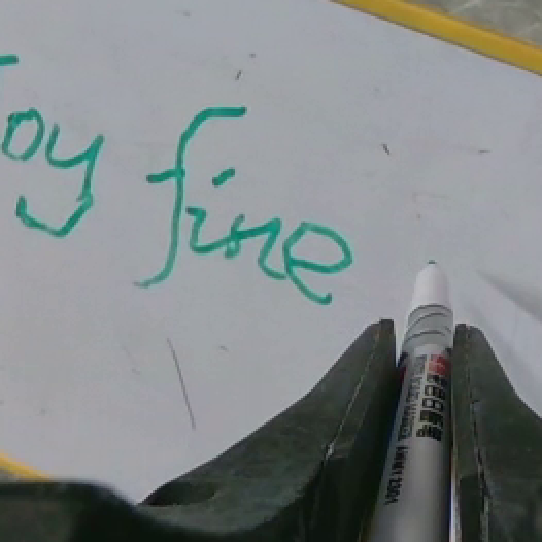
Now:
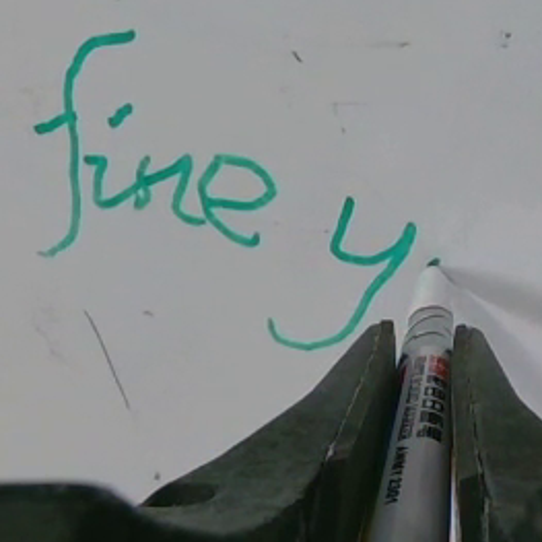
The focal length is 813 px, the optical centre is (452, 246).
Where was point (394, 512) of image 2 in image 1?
on the gripper
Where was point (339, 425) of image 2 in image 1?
on the gripper
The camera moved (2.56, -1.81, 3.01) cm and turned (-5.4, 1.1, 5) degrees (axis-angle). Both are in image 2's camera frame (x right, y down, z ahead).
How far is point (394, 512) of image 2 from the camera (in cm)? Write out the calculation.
Match in image 1: it moves with the camera, so can't triangulate
Depth ≈ 9.3 cm
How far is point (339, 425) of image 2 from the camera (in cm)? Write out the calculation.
Match in image 1: it moves with the camera, so can't triangulate
Depth ≈ 9.8 cm
